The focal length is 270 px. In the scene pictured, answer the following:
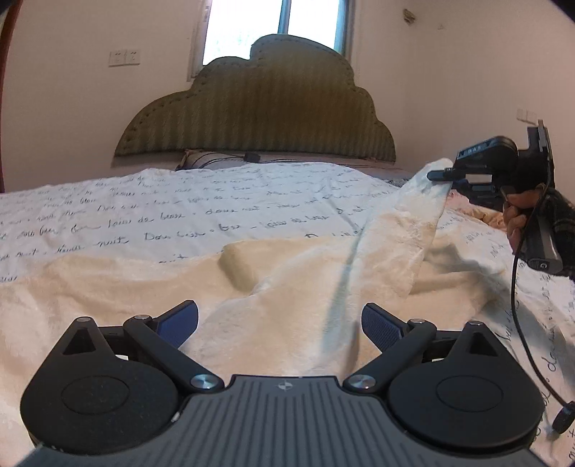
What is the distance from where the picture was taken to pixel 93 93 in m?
0.965

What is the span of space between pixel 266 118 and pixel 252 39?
1.792ft

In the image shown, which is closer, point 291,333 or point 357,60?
point 291,333

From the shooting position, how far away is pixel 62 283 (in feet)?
0.553

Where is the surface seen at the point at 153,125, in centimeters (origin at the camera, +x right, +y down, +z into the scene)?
(-68.2, -60.4, 117.8)

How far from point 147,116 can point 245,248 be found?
51.27 inches

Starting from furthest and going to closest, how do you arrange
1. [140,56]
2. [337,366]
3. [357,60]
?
[357,60], [140,56], [337,366]

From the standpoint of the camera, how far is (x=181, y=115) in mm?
1227

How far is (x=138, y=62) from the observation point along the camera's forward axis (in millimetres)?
1019

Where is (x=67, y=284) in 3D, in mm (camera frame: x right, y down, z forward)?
(-185, 37, 170)

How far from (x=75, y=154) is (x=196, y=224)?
1.283 meters

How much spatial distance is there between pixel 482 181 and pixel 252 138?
137.1 centimetres

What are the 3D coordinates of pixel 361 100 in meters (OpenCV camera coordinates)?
(0.580, -1.057, 1.754)

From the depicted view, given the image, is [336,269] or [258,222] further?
[258,222]

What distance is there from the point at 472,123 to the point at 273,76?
4.996ft

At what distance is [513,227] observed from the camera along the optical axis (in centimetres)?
23.1

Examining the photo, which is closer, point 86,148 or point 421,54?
point 86,148

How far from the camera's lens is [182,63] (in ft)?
3.745

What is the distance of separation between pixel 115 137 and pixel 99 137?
0.091 m

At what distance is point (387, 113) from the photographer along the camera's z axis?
6.402 feet

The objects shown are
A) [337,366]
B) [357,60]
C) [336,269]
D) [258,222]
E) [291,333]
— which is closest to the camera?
[337,366]

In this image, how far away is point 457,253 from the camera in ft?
1.150

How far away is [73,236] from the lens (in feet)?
0.909
